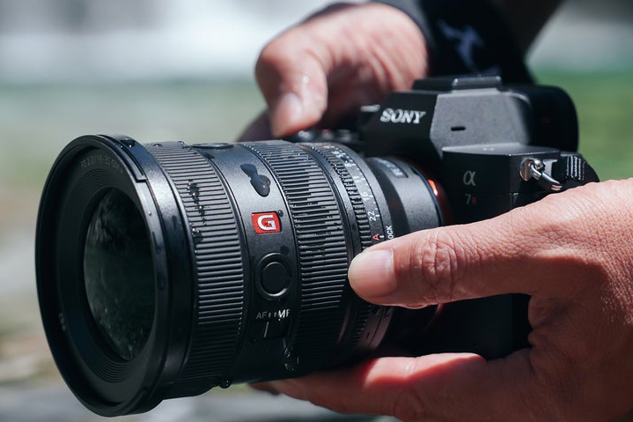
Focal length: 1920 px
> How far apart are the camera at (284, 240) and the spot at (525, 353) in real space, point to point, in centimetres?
about 8.7 centimetres
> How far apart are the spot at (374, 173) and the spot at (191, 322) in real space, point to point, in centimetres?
about 9.7 centimetres
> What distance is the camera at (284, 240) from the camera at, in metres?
about 0.605 metres
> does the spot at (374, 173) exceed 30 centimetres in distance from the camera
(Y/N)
Y
